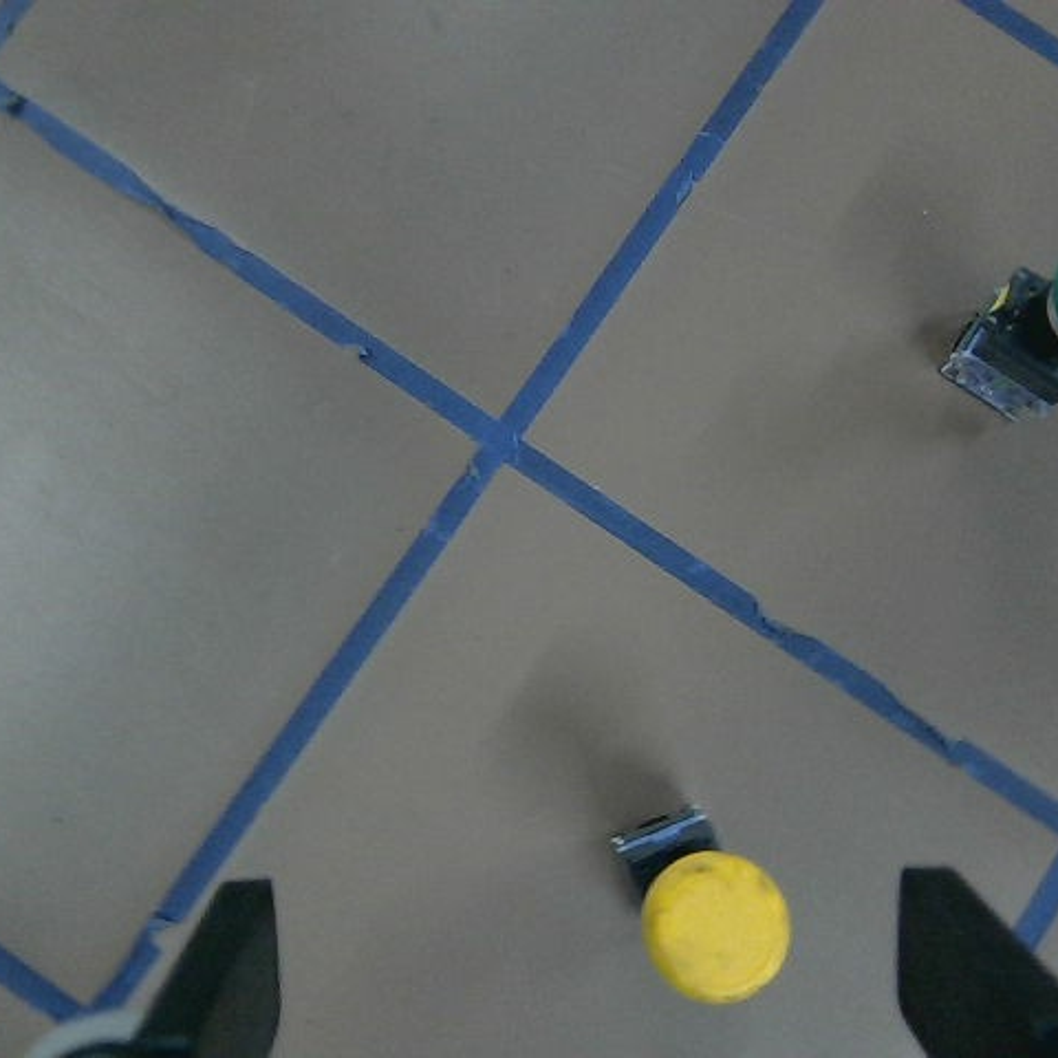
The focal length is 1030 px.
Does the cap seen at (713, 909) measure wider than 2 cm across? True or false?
true

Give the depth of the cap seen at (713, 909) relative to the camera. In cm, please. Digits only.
27.6

